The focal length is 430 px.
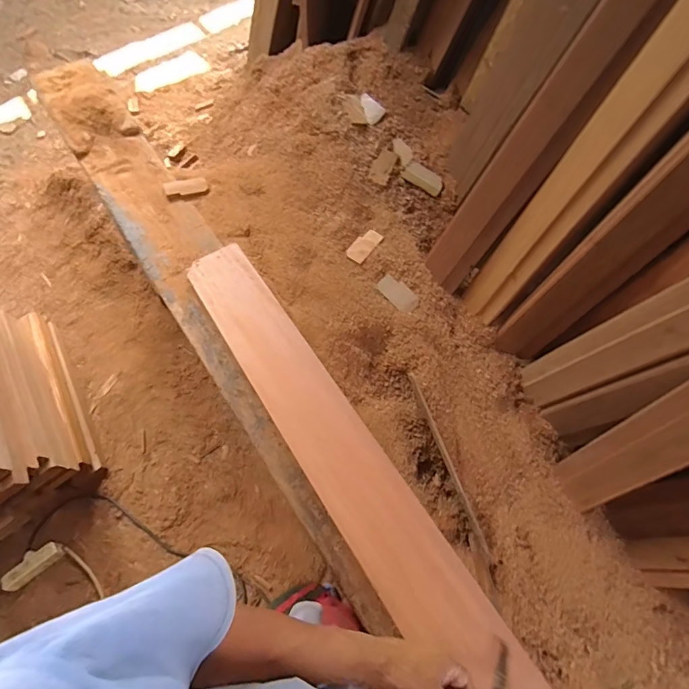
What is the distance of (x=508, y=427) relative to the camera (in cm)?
99.3

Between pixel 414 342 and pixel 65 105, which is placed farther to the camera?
pixel 65 105

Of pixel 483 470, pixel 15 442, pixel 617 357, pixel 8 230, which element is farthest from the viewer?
pixel 8 230

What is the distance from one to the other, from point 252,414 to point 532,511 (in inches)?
25.81

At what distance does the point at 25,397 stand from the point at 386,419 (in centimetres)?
105.7

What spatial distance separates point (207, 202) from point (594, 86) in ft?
2.73

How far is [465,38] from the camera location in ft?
3.48

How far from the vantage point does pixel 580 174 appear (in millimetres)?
746

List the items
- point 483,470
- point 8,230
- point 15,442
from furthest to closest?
point 8,230, point 15,442, point 483,470

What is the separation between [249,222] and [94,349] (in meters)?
0.96

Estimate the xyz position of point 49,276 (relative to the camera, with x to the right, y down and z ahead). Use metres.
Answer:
(-1.217, -0.282, 1.771)

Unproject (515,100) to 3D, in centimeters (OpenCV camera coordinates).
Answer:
(37.2, -53.0, 93.4)

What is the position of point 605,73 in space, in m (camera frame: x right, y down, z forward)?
(0.414, -0.429, 0.681)

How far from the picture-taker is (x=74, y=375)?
60.69 inches

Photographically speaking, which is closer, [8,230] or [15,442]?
[15,442]

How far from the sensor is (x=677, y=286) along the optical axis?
0.69 m

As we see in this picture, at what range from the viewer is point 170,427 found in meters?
1.47

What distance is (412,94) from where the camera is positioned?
1.14 metres

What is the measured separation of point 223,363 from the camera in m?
0.86

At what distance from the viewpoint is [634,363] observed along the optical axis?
2.528 feet

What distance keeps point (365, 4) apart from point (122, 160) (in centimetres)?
78.1

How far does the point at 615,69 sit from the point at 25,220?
227.4 cm
